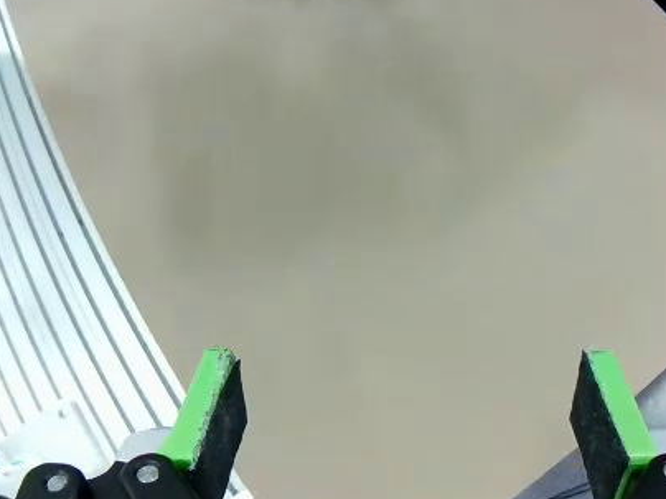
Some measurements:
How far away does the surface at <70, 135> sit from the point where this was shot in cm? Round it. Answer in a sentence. The surface at <70, 135> lies at roughly 53 centimeters from the camera.
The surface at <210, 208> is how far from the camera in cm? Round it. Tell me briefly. The depth at the surface at <210, 208> is 50 centimeters.
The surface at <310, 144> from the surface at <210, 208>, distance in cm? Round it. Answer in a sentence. A string stretched from the surface at <310, 144> to the surface at <210, 208> would measure 10 centimeters.
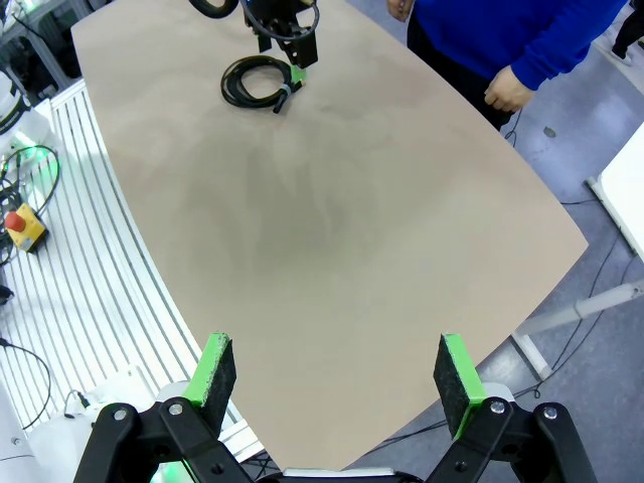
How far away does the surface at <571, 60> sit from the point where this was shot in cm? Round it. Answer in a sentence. The surface at <571, 60> lies at roughly 52 centimeters from the camera.
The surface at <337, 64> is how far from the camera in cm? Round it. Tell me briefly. The depth at the surface at <337, 64> is 62 centimeters.
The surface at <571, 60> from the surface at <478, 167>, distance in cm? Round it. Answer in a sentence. A string stretched from the surface at <571, 60> to the surface at <478, 167> would measure 33 centimeters.
